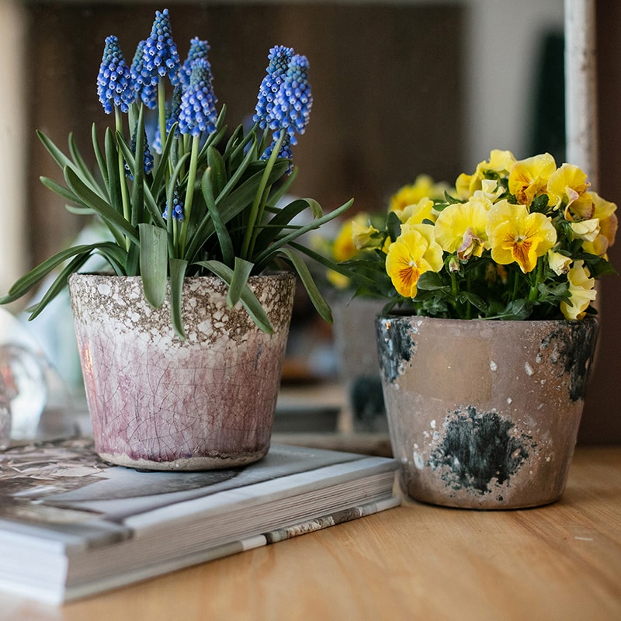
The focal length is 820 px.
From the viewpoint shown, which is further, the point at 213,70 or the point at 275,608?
the point at 213,70

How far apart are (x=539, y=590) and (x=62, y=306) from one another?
762mm

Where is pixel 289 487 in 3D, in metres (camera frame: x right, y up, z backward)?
(-0.02, -0.15, -0.68)

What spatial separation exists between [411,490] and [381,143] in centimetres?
47

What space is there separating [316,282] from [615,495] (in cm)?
45

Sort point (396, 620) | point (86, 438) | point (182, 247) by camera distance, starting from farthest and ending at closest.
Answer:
point (86, 438) > point (182, 247) > point (396, 620)

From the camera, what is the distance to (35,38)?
1081 mm

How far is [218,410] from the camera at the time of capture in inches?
28.9

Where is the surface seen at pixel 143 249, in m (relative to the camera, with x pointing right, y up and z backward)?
(-0.14, 0.05, -0.68)

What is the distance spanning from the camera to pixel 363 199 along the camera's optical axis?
107cm

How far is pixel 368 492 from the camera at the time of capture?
764 mm

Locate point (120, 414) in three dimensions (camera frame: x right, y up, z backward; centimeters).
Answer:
(-17, -9, -74)

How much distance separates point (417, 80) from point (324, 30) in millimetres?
136

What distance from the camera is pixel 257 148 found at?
2.50 feet

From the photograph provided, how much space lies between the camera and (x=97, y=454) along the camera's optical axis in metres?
0.80

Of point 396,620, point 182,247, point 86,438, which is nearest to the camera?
point 396,620

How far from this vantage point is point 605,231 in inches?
30.6

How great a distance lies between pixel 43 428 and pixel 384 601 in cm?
54

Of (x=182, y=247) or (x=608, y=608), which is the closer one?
(x=608, y=608)

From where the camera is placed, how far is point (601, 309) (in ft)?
3.42

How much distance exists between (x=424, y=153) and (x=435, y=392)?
423 millimetres

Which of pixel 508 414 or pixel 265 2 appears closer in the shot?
pixel 508 414

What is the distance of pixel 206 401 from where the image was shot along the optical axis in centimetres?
73
